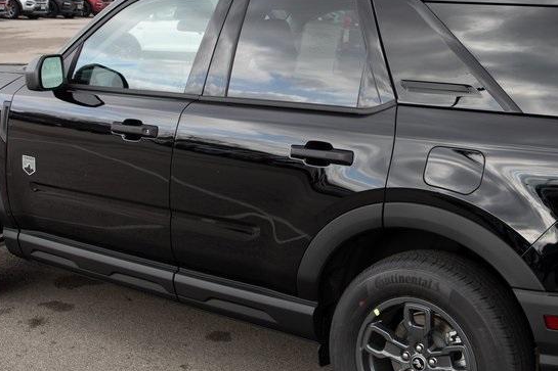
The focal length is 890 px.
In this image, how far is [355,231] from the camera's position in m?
3.20

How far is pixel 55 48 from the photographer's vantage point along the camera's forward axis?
66.7ft

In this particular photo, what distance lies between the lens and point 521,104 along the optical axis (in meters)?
2.96

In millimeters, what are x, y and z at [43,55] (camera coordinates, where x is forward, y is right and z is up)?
(4160, -1074, 597)

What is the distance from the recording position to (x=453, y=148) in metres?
2.99

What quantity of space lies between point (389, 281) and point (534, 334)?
52 centimetres

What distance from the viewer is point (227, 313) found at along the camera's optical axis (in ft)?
12.0

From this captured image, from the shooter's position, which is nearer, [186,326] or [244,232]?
[244,232]

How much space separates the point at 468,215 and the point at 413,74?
581 mm

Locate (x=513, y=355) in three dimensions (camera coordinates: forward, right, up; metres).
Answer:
(2.91, 0.77, -0.56)

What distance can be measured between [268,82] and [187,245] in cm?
76

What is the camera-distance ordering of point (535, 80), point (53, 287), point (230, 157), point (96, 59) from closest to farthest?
point (535, 80) < point (230, 157) < point (96, 59) < point (53, 287)

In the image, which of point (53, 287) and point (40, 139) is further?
point (53, 287)

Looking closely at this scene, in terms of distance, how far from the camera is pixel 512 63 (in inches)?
118

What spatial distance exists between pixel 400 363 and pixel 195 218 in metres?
1.04

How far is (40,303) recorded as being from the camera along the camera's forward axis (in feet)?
15.6

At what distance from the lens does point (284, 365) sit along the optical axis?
160 inches

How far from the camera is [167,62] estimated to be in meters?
3.92

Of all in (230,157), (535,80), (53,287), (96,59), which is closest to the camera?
(535,80)

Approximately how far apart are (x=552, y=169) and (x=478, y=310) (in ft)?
1.72

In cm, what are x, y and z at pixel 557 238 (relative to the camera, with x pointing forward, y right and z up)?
(281, 89, -17)

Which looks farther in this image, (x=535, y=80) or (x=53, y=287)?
(x=53, y=287)

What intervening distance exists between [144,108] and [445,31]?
54.7 inches
